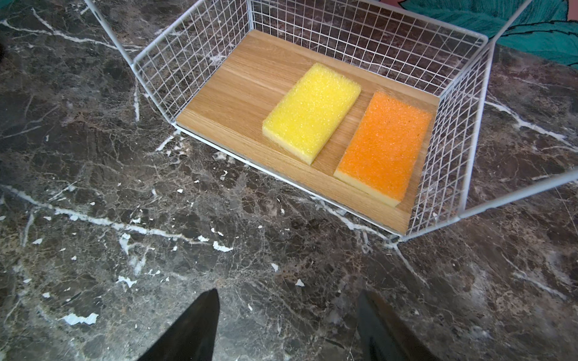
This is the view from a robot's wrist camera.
Suppose a robot drags the orange sponge at pixel 380,157 a little to the right. Relative to the image, is that toward the centre or away from the centre? away from the centre
For the orange sponge at pixel 380,157 to have a smaller x coordinate than the marble, which way must the x-axis increase across the image: left or right? left
If this photo were flipped upside down, would the marble appear above the orange sponge at pixel 380,157? yes
When listing objects in order starting from the image's right edge, does the marble come after or before the gripper? after
